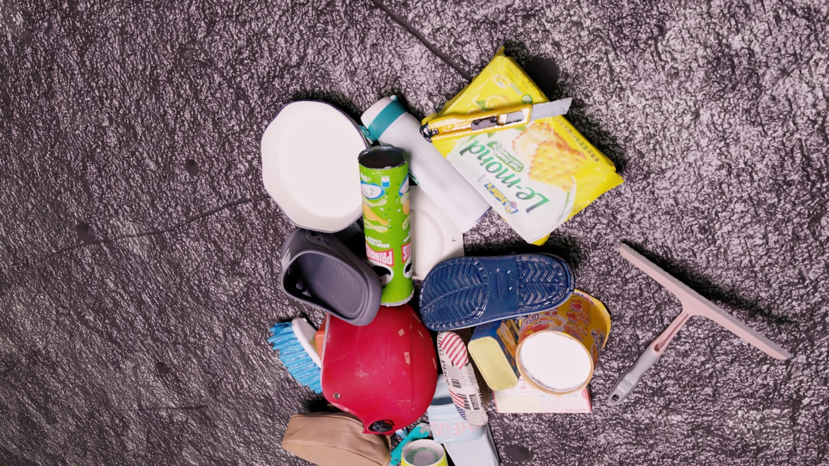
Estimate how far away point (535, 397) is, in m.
0.958
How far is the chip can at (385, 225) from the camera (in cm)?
86.5
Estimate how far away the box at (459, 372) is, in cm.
94.5
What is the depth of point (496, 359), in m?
0.905
